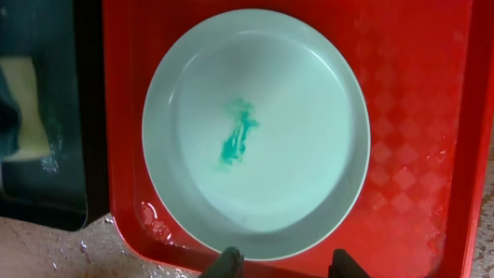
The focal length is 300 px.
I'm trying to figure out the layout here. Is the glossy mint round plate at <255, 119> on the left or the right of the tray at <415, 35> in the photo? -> Left.
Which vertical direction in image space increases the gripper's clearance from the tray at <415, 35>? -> Down.
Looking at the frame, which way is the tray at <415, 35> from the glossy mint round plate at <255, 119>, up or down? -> Up.
